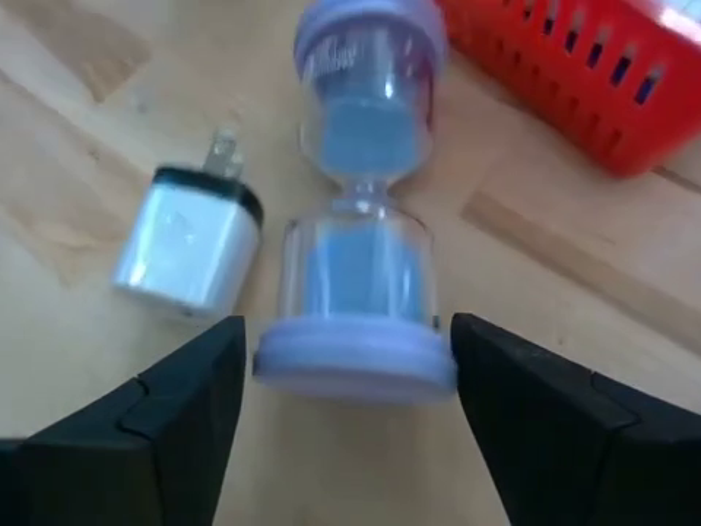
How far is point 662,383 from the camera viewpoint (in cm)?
12.3

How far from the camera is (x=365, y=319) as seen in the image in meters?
0.089

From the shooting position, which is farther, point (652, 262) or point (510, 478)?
point (652, 262)

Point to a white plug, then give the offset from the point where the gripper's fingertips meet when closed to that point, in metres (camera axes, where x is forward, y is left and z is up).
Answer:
[184,240], offset (0.003, 0.042, 0.023)

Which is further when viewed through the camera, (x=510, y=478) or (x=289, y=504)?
(x=289, y=504)

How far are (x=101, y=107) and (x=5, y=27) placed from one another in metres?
0.071

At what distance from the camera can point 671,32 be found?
0.094 m

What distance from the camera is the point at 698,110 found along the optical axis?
0.101m

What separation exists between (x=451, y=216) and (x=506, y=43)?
0.051 metres

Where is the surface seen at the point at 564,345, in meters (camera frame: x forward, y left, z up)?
(0.127, -0.055, -0.021)

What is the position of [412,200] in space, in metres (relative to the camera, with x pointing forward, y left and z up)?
(0.146, -0.018, 0.019)

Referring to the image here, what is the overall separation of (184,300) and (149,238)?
0.018 metres

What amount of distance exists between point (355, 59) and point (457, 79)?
0.179 ft

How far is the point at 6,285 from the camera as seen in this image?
14.1 cm

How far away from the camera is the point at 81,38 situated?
0.591ft

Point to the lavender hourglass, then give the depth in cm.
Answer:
[358,250], 10.0 cm

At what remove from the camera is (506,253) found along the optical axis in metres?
0.138

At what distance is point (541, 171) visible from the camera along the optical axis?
14.7 cm
